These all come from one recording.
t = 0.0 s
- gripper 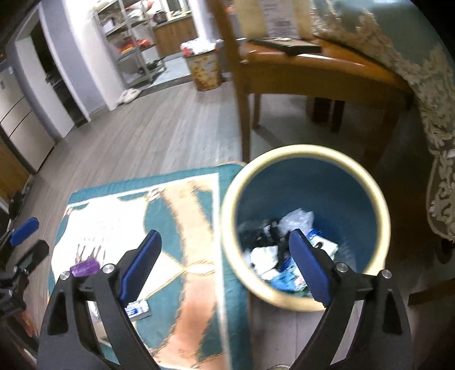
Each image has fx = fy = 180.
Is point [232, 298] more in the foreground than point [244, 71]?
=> Yes
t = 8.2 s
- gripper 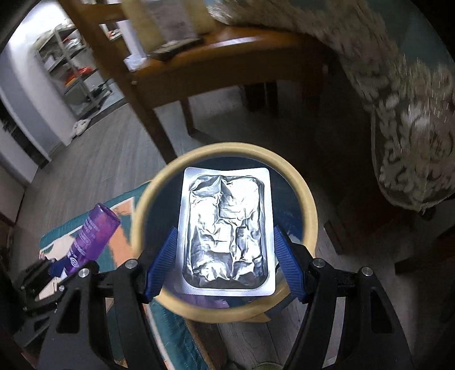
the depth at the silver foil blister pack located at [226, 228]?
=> 4.6 in
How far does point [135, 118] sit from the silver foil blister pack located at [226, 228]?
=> 46.6 in
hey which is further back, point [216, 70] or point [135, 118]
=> Point [135, 118]
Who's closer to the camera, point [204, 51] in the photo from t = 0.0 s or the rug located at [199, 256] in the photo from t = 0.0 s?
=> The rug located at [199, 256] in the photo from t = 0.0 s
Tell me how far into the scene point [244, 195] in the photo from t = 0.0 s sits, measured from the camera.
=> 10.6 in
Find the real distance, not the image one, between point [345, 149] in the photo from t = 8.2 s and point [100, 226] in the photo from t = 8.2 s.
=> 28.7 in
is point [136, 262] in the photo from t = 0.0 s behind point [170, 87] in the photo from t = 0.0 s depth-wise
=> No
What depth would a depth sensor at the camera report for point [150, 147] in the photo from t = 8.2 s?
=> 30.3 in
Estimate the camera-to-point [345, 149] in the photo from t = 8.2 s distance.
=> 21.4 in
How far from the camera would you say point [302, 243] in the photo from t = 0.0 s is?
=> 3.6 in
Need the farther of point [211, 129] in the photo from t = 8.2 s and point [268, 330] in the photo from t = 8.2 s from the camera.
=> Point [211, 129] in the photo from t = 8.2 s
